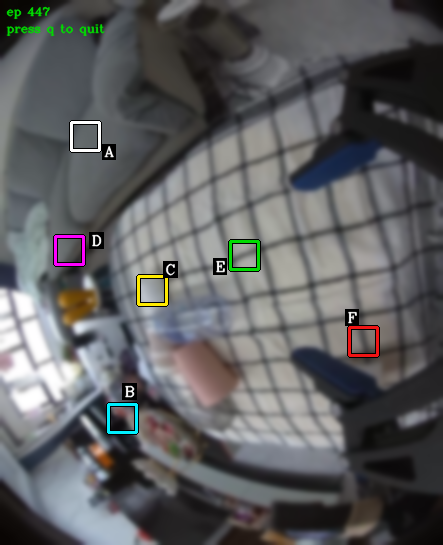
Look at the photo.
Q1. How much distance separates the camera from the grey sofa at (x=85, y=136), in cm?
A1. 62.5 cm

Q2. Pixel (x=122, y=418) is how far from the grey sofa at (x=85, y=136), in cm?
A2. 281.4 cm

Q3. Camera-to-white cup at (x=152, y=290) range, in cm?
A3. 33.7 cm

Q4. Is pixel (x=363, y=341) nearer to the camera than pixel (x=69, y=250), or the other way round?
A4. Pixel (x=363, y=341)

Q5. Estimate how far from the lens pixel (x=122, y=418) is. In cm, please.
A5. 182.2 cm

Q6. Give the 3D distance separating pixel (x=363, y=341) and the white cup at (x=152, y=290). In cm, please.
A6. 33.1 cm

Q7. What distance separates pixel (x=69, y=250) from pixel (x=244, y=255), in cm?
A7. 139.8 cm

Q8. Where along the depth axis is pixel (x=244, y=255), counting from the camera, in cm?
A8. 28.3 cm

